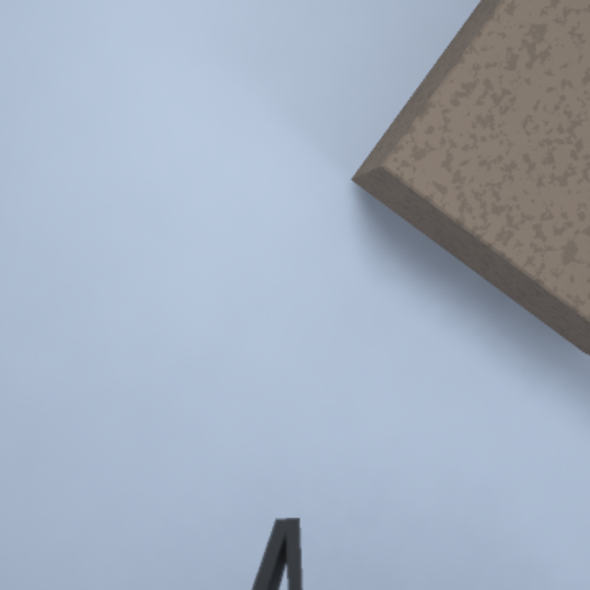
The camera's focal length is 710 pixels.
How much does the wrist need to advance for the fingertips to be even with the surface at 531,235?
About 103 mm.

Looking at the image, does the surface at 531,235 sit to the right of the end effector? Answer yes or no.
Yes.

